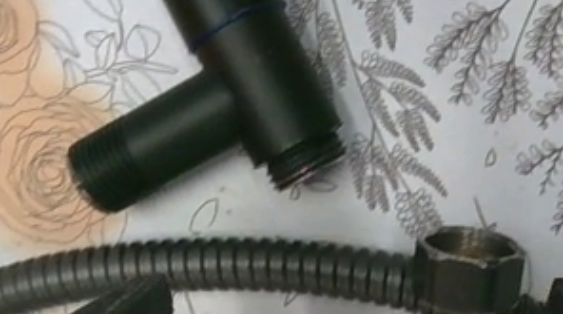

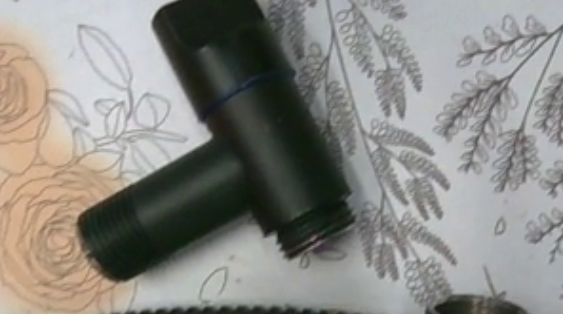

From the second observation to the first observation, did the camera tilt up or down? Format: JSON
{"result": "down"}

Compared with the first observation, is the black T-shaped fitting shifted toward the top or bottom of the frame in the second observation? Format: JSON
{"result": "bottom"}

